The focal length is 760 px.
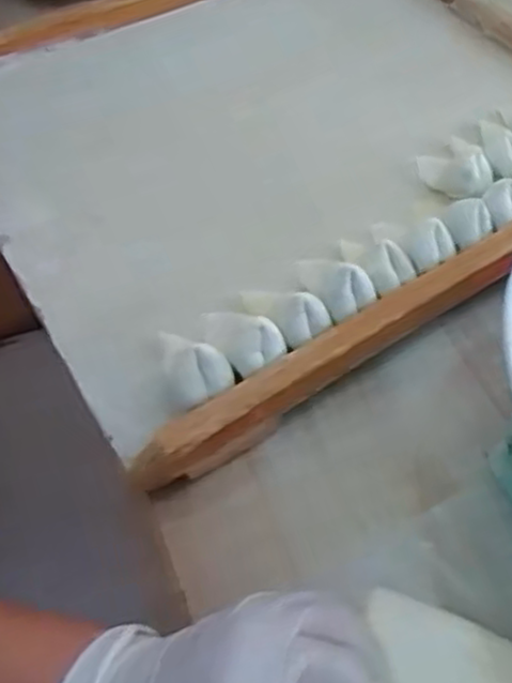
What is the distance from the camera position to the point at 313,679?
0.318m

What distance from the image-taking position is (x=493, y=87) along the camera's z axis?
585 millimetres

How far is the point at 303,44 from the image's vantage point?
0.642 metres

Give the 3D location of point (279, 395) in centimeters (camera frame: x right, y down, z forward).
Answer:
(1.4, 2.8, 42.6)

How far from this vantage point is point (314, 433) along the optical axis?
456 mm

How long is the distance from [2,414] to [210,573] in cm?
90.6

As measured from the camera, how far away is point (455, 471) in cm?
43.1

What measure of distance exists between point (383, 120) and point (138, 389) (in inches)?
11.77

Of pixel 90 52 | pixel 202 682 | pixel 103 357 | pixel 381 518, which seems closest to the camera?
pixel 202 682

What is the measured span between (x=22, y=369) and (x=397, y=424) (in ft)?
3.234

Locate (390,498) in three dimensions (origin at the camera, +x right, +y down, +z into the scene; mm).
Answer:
(75, 85, 428)

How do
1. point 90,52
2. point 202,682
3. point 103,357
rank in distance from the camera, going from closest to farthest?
point 202,682, point 103,357, point 90,52

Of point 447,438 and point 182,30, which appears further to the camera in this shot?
point 182,30

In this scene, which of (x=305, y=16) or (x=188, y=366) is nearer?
(x=188, y=366)

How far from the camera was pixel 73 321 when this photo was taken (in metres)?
0.485

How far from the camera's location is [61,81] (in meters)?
0.624

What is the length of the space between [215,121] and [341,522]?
1.053ft

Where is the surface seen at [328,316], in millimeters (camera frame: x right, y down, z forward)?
(43, -15, 445)

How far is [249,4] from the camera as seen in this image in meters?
0.678

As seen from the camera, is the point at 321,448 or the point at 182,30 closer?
the point at 321,448

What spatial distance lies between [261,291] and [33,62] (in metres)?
0.311

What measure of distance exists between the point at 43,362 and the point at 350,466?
1.000 m

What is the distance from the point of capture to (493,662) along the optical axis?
35.5 cm
